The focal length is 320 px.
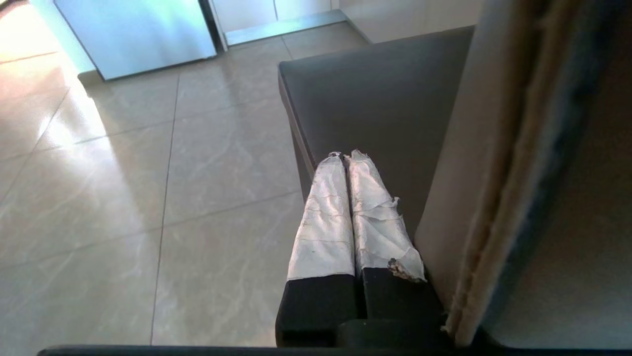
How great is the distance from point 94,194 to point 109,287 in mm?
410

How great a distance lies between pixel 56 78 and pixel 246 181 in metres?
1.489

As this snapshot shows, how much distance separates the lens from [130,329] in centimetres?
79.2

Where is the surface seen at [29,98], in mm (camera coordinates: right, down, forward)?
(-1476, -435, 1643)

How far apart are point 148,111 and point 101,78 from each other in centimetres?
53.9

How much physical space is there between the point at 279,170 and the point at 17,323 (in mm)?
817

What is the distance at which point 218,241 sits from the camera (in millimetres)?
928

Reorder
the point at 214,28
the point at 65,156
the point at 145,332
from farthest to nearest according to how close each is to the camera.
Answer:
the point at 214,28 → the point at 65,156 → the point at 145,332

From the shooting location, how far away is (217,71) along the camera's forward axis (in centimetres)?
156.1

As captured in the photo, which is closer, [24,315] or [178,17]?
[24,315]

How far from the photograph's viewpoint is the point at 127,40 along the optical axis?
1.647m

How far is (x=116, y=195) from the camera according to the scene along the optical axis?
1.104m

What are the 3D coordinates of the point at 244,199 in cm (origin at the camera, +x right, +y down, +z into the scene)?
(-22.7, 5.4, 101.7)

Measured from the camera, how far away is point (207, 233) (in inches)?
37.46

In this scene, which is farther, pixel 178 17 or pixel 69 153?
pixel 178 17

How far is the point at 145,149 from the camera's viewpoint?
1248 mm

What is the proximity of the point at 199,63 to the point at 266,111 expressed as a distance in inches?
24.46

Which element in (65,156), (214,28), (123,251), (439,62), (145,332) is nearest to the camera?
(439,62)

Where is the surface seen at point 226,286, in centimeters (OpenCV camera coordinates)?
(-23.2, 27.1, 83.4)

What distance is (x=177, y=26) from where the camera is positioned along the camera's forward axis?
1675 mm

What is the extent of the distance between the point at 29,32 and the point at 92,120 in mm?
615

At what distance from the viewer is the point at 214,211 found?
1001 millimetres
